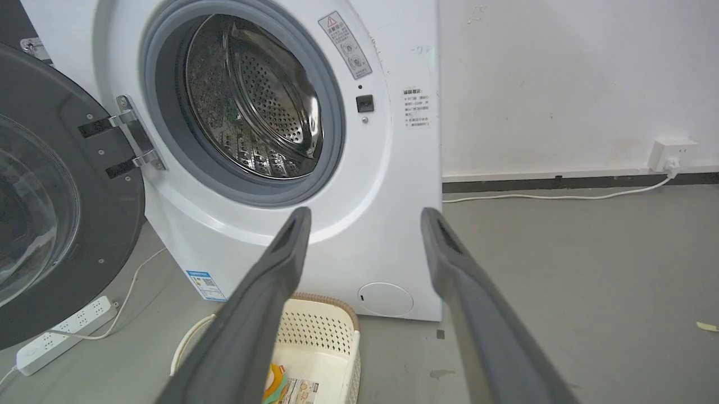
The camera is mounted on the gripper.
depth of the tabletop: No tabletop in view
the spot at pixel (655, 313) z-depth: 511 mm
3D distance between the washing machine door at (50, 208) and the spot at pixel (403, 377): 656 mm
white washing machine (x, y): (359, 236)
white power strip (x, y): (62, 337)
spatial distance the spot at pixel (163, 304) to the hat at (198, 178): Not in view
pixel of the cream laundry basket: (331, 325)
